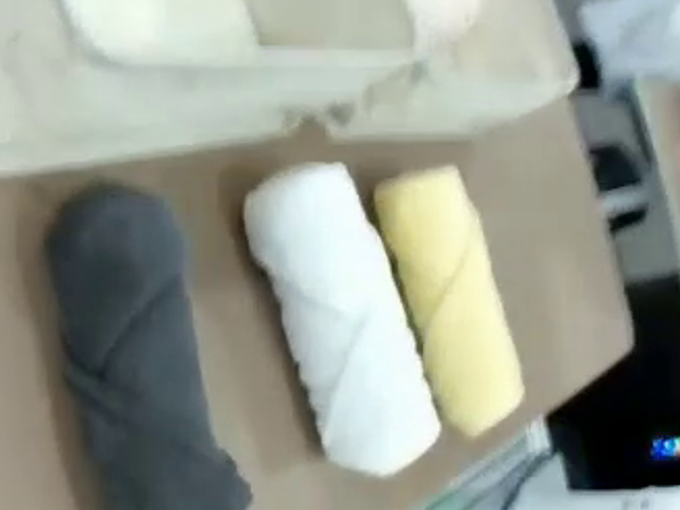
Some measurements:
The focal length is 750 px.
Prompt: How far is the spot at pixel [3, 92] from me, looking through this camera? Use a full sentence.
Response: The z-distance from the camera to the spot at pixel [3, 92] is 359 millimeters.

Prompt: Estimate the distance between the camera and the spot at pixel [413, 498]. Use a full sentence.
Response: The distance from the camera to the spot at pixel [413, 498] is 596 millimeters.

Prompt: How far back from the lens is the spot at pixel [560, 71]? Use a full sentence.
Response: As far as I can tell, the spot at pixel [560, 71] is 751 millimeters from the camera.

